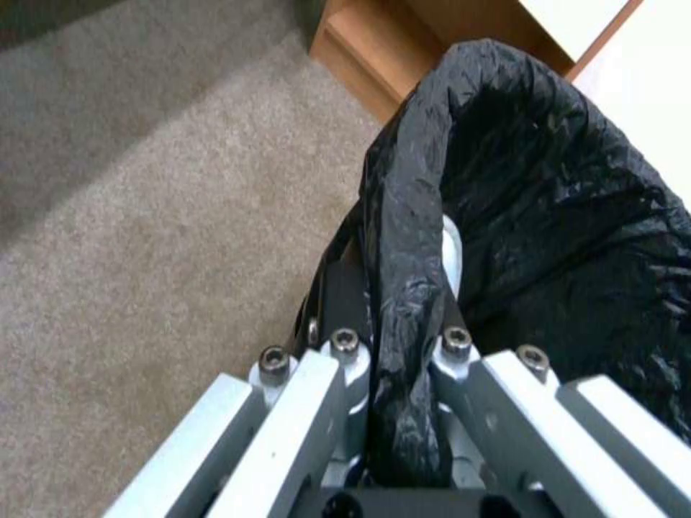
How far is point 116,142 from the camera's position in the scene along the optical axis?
1.427ft

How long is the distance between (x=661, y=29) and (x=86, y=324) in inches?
43.05

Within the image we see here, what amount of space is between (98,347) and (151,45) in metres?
0.353

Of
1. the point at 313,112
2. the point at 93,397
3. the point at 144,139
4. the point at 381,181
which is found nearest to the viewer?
the point at 381,181

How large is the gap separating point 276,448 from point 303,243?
1.457ft

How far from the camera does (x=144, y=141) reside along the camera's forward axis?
17.85 inches

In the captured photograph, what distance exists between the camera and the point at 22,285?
13.22 inches

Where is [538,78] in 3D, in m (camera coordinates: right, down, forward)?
(0.100, -0.068, 0.176)

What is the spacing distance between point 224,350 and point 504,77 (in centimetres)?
34.3

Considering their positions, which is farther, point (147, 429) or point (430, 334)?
point (147, 429)

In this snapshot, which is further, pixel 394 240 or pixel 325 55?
pixel 325 55

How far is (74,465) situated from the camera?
0.992ft

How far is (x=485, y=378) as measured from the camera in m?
0.079

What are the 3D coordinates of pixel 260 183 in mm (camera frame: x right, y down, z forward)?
(-118, -80, 511)

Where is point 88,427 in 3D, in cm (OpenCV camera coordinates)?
(-23.1, 11.7, 31.6)

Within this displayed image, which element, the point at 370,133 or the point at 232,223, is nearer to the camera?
the point at 232,223

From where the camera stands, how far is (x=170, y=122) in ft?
1.581

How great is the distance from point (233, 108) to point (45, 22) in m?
0.242

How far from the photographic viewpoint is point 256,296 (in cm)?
43.9

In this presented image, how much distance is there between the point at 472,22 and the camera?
31.72 inches

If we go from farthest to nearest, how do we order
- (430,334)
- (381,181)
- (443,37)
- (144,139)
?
(443,37), (144,139), (381,181), (430,334)

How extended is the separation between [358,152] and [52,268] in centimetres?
45.6

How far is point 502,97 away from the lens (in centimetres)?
17.4
